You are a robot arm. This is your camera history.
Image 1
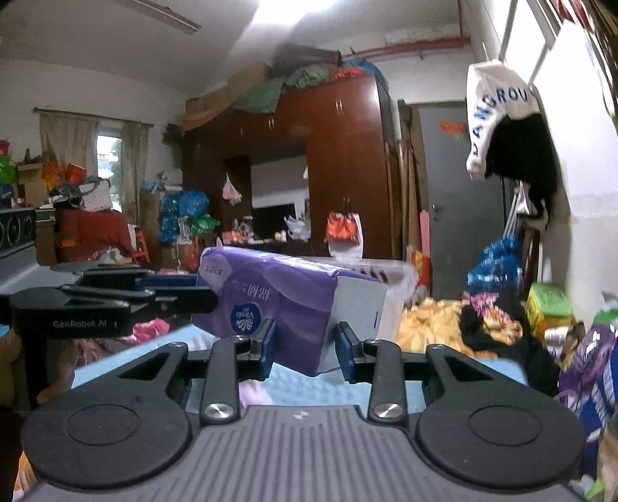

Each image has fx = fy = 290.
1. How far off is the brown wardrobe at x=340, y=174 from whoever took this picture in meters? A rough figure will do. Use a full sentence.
The brown wardrobe at x=340, y=174 is at a depth of 2.6 m.
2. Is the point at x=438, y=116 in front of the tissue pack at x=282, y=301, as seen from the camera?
no
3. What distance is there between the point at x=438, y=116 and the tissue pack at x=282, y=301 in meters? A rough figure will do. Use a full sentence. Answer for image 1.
Measured point to point, the point at x=438, y=116 and the tissue pack at x=282, y=301 are 2.9 m apart.
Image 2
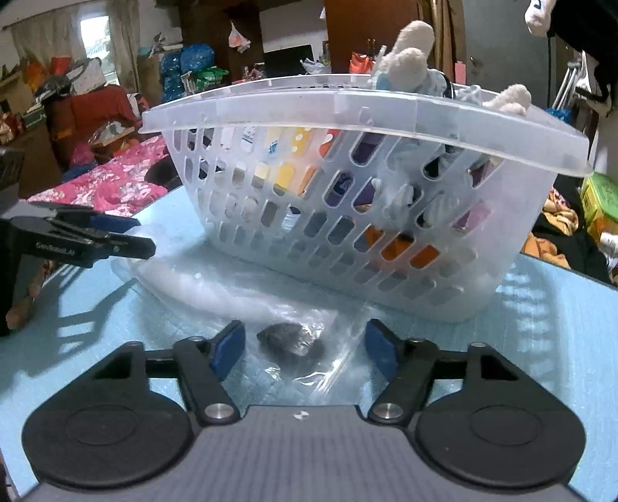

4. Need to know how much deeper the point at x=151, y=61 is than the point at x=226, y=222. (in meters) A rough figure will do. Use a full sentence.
The additional distance from the camera to the point at x=151, y=61, beyond the point at x=226, y=222, is 2.2 m.
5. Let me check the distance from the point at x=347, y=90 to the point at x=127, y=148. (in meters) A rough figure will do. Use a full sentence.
The 3D distance between the point at x=347, y=90 and the point at x=127, y=148 comes to 2.9 m.
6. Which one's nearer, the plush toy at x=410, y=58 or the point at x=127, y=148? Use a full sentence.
Of the plush toy at x=410, y=58 and the point at x=127, y=148, the lower depth value goes to the plush toy at x=410, y=58.
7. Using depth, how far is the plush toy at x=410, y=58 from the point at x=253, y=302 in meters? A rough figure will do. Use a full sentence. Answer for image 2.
The estimated distance from the point at x=253, y=302 to the plush toy at x=410, y=58 is 0.2 m.
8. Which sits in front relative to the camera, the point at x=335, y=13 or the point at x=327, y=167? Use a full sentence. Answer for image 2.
Of the point at x=335, y=13 and the point at x=327, y=167, nearest the camera position is the point at x=327, y=167.
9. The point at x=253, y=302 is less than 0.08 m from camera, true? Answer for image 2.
no
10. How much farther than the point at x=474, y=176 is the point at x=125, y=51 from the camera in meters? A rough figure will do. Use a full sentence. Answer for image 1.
Measured from the camera, the point at x=125, y=51 sits behind the point at x=474, y=176 by 1.3 m.
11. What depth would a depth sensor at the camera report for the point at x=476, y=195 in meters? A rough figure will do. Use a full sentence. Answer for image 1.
Seen from the camera, the point at x=476, y=195 lies at a depth of 2.3 m.
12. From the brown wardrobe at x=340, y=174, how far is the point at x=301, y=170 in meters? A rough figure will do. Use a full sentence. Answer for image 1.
Going straight from the brown wardrobe at x=340, y=174 to the point at x=301, y=170 covers 0.8 m.
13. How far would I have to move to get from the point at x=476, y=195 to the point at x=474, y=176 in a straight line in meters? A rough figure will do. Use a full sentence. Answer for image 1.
The distance separating the point at x=476, y=195 and the point at x=474, y=176 is roughly 1.5 m.
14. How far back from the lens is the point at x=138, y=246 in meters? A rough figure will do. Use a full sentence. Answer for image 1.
The point at x=138, y=246 has a depth from the camera of 3.3 m.
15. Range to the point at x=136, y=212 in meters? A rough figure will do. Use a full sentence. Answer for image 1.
Relative to the camera, the point at x=136, y=212 sits at a depth of 3.4 m.
